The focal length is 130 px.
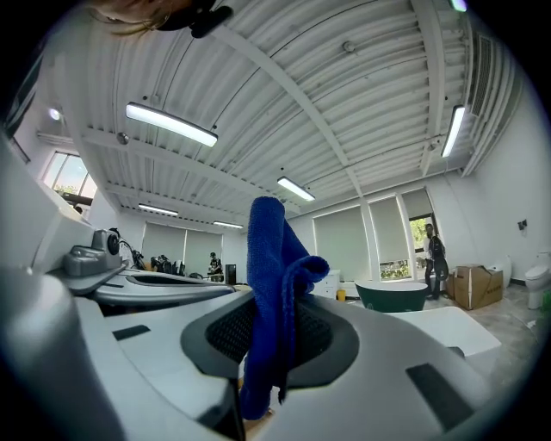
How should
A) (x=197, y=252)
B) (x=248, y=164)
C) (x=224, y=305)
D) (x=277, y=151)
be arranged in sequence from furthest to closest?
(x=197, y=252), (x=248, y=164), (x=277, y=151), (x=224, y=305)

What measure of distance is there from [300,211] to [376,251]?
96.09 inches

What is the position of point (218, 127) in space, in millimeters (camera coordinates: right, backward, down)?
(-747, -1447, -1376)

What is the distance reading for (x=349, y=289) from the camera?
294.2cm

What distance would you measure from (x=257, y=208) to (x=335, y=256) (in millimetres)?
3875

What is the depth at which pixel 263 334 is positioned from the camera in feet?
0.262

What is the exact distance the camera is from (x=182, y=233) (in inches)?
169.40

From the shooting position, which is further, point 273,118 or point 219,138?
point 219,138

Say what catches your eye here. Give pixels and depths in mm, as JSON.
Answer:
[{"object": "blue cloth", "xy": [271, 257], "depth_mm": 92}]

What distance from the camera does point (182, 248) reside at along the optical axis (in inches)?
167.82

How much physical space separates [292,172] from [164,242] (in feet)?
15.727

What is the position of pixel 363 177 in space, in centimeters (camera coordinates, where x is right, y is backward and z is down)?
(211.2, -257.6, -116.1)

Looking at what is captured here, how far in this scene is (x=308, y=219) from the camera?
4120mm

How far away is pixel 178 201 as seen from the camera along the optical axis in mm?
3189

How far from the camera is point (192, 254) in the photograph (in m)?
4.421

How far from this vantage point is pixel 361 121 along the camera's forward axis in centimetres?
132.0

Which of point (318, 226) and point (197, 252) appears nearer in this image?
point (318, 226)

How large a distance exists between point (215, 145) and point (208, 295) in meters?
2.293
